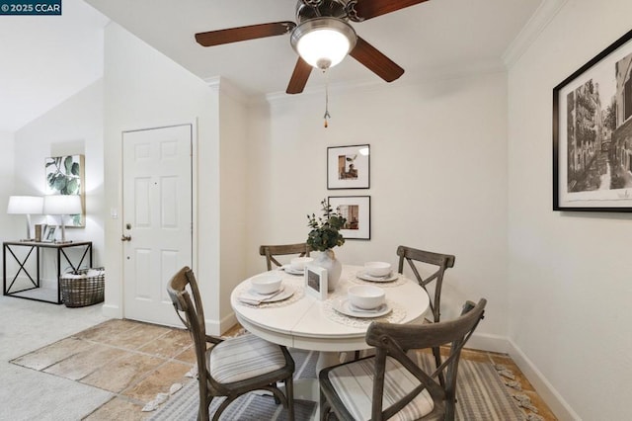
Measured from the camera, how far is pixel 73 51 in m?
3.24

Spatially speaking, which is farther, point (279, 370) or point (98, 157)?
point (98, 157)

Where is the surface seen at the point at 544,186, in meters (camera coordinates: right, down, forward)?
(1.49, -0.16, 1.77)

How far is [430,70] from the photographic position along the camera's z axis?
242 centimetres

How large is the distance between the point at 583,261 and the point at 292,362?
161 cm

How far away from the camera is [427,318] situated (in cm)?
240

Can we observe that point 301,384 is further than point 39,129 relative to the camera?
No

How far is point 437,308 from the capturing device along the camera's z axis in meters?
1.93

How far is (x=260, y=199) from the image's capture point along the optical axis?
3025 mm

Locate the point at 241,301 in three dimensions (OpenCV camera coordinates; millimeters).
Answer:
(-386, 472, 1406)

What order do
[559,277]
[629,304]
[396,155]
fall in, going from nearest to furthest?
[629,304] < [559,277] < [396,155]

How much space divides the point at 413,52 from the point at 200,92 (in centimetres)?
198

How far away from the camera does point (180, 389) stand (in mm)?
1852

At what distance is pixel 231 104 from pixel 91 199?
2.64 meters

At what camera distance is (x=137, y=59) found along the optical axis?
2.93 meters

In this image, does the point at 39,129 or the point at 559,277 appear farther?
the point at 39,129

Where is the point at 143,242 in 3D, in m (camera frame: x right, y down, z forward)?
(-1.84, 0.34, 2.91)

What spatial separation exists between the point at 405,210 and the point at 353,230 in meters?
0.53

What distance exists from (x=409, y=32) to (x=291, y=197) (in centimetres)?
175

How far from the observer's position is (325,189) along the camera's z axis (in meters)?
2.79

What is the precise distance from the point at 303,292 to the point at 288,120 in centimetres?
197

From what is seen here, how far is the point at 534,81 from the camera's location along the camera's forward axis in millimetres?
1879

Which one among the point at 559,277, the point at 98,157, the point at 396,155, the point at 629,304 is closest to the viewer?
the point at 629,304
